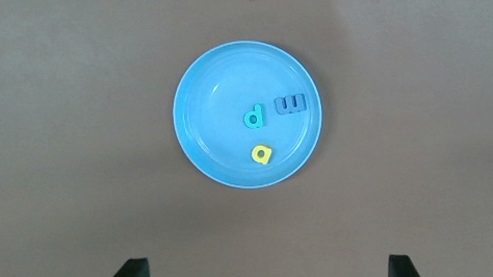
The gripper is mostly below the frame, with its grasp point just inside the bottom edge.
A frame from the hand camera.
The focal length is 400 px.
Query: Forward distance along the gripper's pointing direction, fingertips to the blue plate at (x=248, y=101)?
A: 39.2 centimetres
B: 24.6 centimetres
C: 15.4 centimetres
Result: A
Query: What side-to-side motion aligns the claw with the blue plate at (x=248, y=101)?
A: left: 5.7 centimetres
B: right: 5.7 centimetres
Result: A
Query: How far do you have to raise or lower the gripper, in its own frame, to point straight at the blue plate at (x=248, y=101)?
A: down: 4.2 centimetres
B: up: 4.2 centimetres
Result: B
